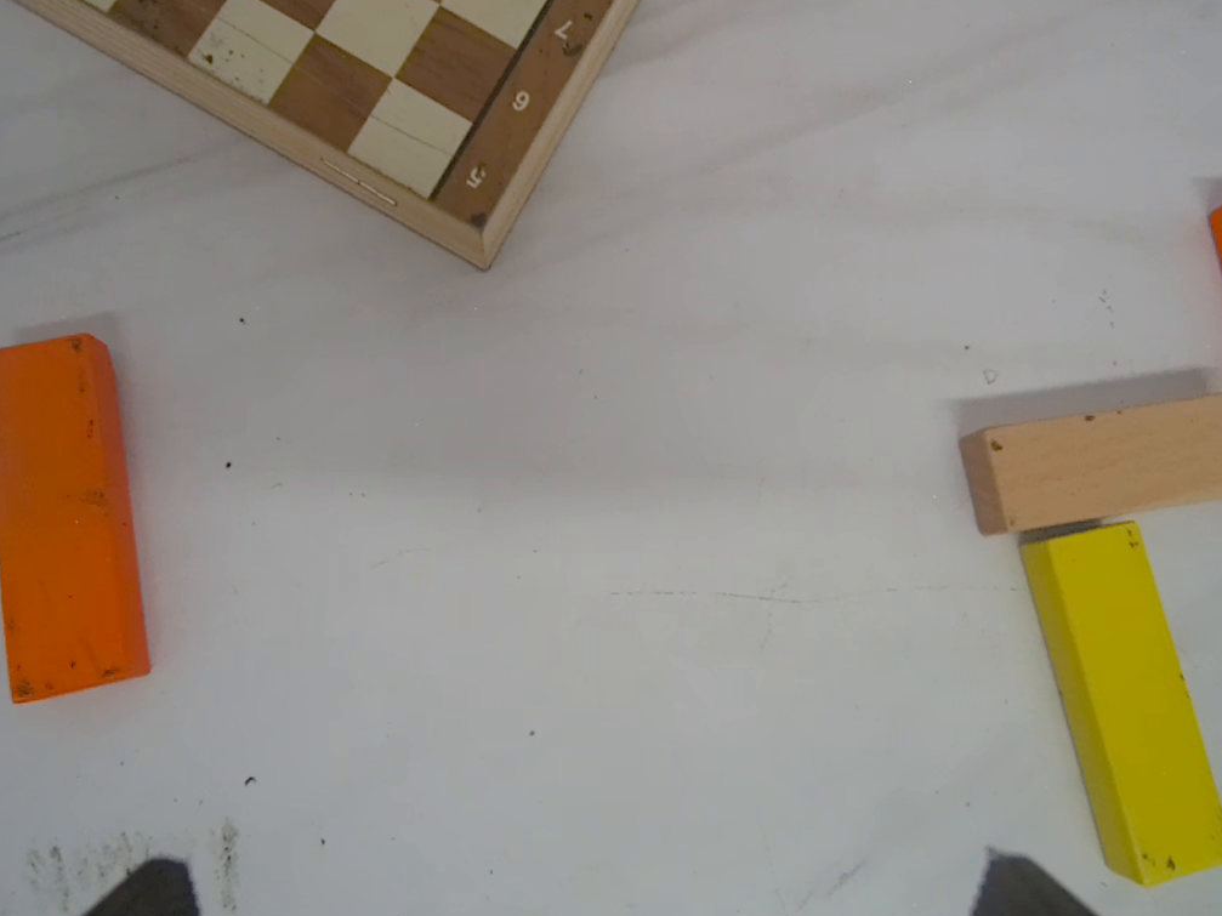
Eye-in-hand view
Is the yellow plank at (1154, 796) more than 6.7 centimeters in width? no
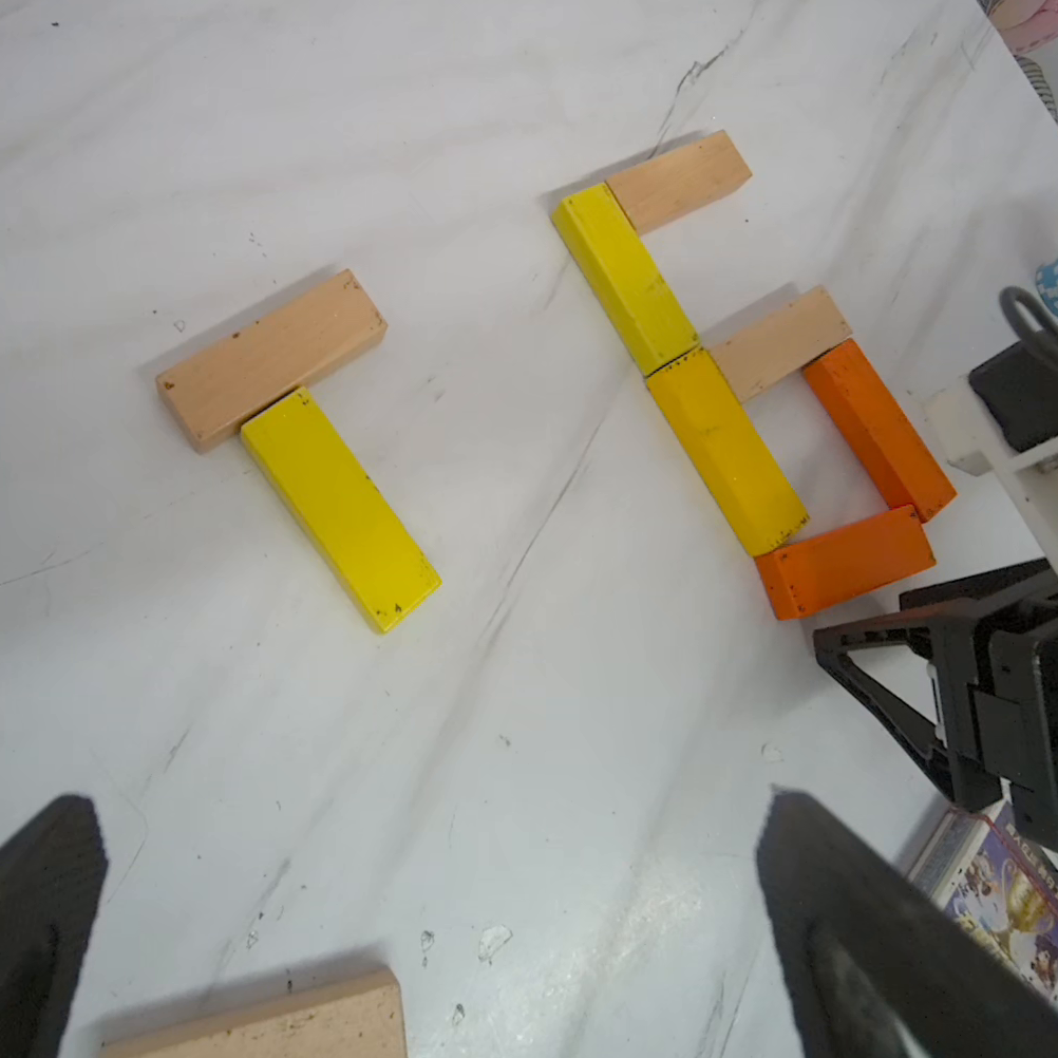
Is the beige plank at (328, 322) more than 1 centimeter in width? yes
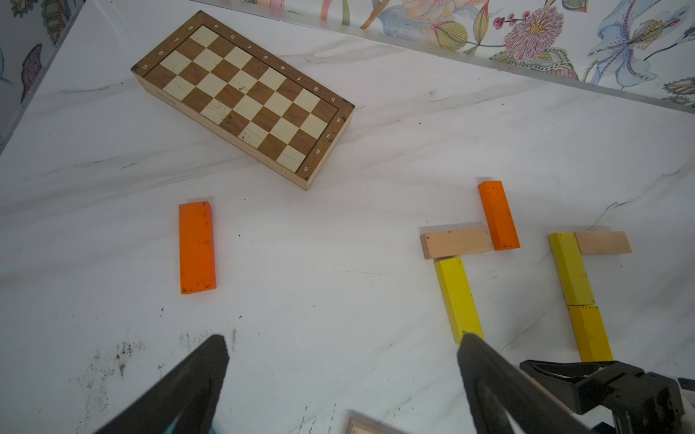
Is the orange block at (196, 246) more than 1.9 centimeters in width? yes
